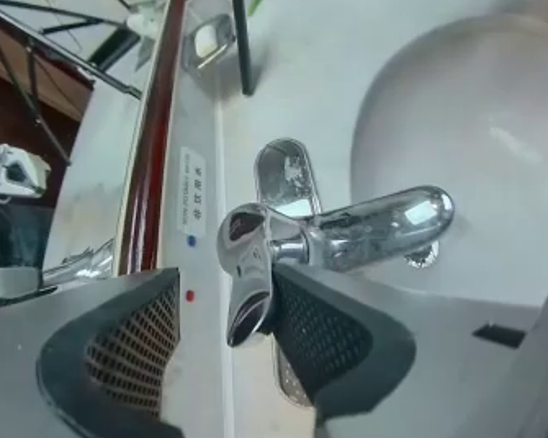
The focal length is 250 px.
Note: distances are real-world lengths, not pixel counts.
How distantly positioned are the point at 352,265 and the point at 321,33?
0.31 meters

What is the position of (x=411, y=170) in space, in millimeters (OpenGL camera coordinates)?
(140, 42, -240)

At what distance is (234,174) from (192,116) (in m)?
0.09

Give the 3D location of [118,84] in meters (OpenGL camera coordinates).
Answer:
(-0.252, 0.211, -0.307)

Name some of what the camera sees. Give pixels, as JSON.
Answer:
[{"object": "single chrome handle", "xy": [247, 288]}]

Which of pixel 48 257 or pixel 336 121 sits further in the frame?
pixel 48 257

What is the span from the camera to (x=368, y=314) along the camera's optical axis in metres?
0.08

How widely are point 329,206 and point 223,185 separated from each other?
0.13m

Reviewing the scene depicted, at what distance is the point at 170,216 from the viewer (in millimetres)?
220

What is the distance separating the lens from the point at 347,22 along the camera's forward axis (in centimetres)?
27.3

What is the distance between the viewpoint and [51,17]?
0.29 m

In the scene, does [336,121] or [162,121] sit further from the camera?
[336,121]

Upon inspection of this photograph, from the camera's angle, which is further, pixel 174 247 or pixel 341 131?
pixel 341 131

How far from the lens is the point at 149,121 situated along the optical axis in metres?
0.21

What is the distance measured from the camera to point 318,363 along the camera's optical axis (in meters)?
0.10

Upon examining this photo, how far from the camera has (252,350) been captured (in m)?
0.25

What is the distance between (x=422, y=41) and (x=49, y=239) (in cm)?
89.6

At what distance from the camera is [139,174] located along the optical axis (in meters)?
0.19
